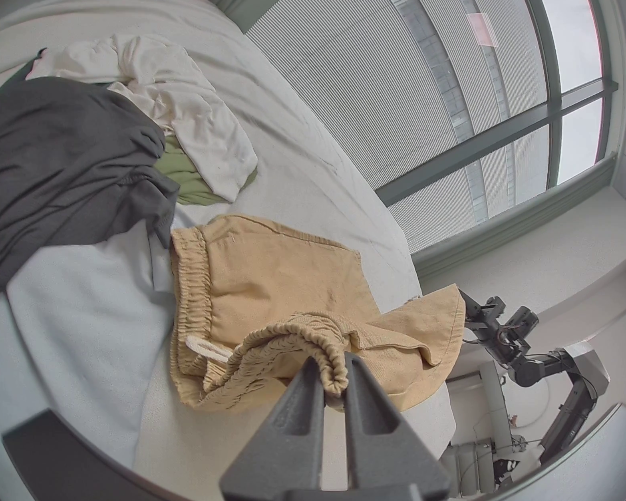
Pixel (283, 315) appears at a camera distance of 23 centimetres.
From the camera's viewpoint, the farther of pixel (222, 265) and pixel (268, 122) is pixel (268, 122).
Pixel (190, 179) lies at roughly 23 centimetres from the camera.
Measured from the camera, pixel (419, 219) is 158 centimetres away.
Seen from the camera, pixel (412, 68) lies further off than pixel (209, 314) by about 64 centimetres.
